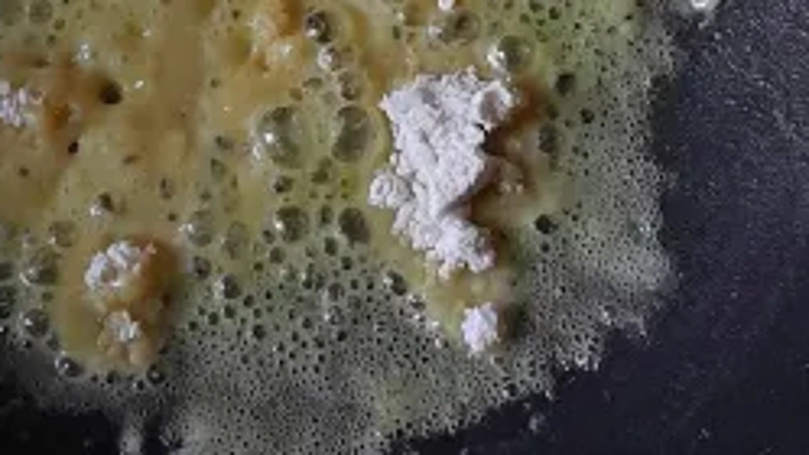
Measured from the camera, the flour clump at (443, 164) is 54 centimeters away.
The actual distance between point (436, 141) and point (628, 167) is close to 3 centimeters.
Point (628, 167) has a depth from the camera of 54 centimeters.
Judging by eye, point (436, 141) is 54 centimeters from the camera.
The photo places point (674, 164) at a depth of 54 centimeters.
